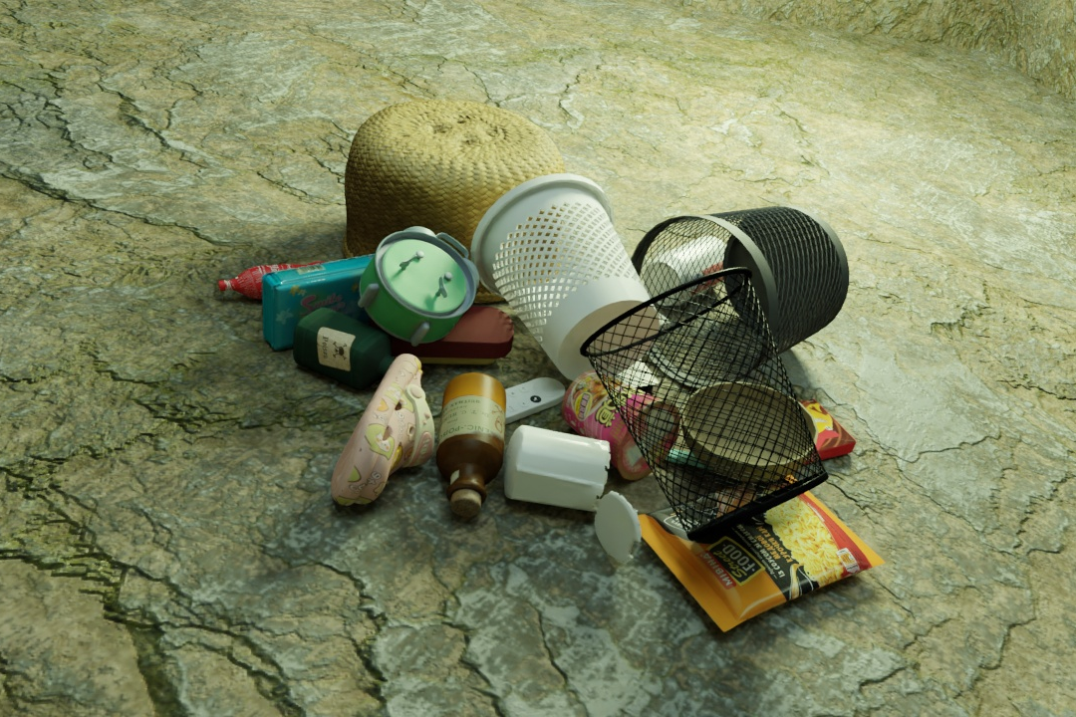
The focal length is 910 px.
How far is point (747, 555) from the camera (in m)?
0.922
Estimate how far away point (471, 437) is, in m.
0.904
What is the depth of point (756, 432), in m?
1.001
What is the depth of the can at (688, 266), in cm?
134.7
